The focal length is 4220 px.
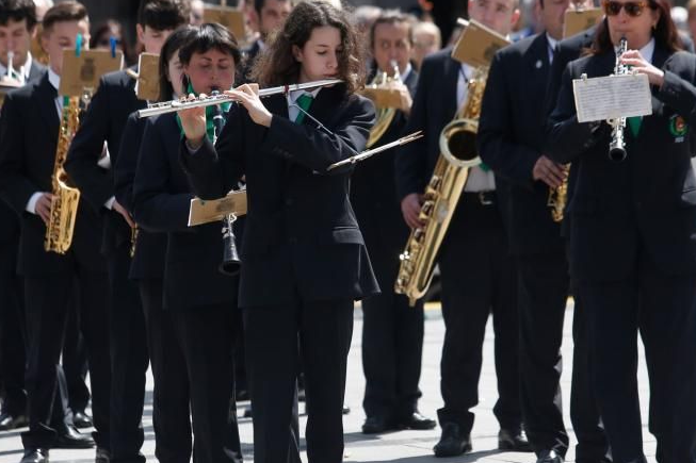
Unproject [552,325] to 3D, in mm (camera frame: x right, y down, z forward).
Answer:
(874, 401, 18032)

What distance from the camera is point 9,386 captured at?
20918mm

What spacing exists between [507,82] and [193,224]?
3774 mm

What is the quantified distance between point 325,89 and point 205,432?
5.22 feet

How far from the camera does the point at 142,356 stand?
17.4 meters

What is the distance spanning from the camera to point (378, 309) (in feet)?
68.7

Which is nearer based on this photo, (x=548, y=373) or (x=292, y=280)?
(x=292, y=280)

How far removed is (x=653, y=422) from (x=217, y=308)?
7.20ft

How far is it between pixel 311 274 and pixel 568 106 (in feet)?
8.47

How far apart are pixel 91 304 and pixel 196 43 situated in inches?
149

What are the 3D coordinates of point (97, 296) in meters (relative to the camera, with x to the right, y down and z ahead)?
(-1.11, 0.29, 18.72)

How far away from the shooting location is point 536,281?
58.8ft

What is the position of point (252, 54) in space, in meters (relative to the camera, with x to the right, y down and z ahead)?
(-0.48, -0.89, 21.35)

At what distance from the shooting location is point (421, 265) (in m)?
19.7

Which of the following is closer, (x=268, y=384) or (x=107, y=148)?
(x=268, y=384)

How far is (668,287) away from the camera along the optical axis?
52.0 feet

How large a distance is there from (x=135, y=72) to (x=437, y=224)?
7.76ft

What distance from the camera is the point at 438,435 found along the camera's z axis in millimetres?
20099

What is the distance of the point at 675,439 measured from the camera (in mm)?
15820

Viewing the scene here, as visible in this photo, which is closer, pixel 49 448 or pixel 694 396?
pixel 694 396

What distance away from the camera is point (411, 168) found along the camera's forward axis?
19.9 metres
